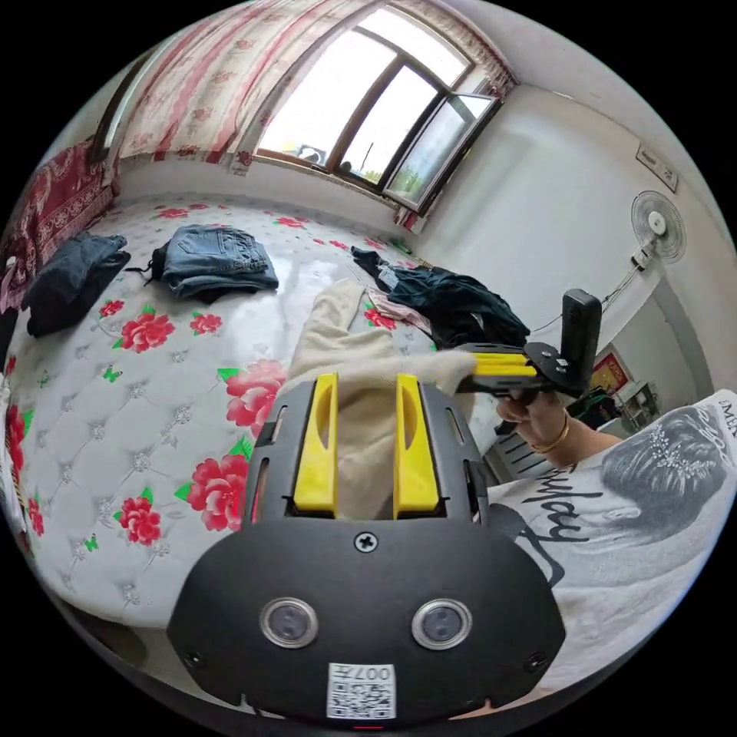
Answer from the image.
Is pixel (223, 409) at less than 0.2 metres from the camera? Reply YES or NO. NO
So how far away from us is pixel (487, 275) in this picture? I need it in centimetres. 164.2
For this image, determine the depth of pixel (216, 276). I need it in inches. 19.1
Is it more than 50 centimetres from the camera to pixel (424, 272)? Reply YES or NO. YES
